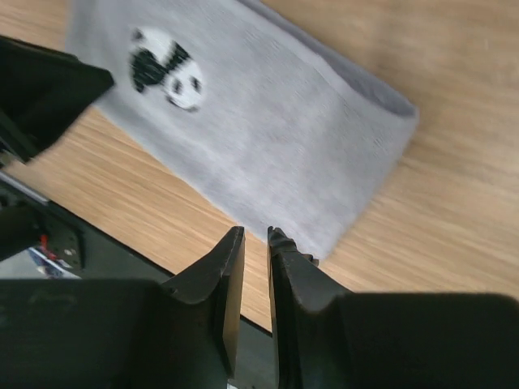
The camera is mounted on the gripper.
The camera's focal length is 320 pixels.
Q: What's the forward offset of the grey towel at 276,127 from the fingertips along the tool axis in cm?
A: 9.0 cm in the pointing direction.
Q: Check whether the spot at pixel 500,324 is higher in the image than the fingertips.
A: No.
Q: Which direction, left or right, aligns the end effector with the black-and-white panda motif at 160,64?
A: Left.
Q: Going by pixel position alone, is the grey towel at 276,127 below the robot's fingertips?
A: No.
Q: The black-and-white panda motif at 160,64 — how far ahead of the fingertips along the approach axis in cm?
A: Around 13.4 cm forward.
